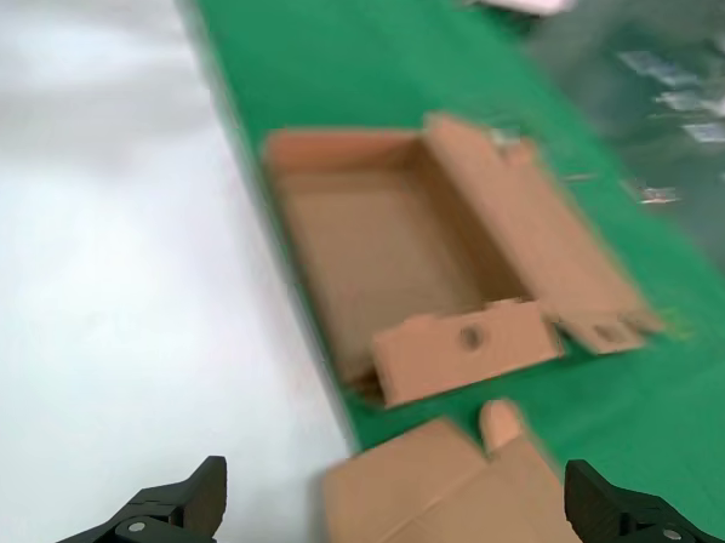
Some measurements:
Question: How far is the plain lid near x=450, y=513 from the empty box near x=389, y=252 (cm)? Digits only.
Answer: 23.5

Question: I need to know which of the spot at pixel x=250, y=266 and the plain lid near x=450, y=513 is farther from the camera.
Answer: spot at pixel x=250, y=266

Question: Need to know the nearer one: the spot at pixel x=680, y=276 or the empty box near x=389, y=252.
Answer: empty box near x=389, y=252

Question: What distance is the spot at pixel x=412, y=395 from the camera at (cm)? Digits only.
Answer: 31.6

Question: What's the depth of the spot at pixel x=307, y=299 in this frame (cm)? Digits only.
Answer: 39.1

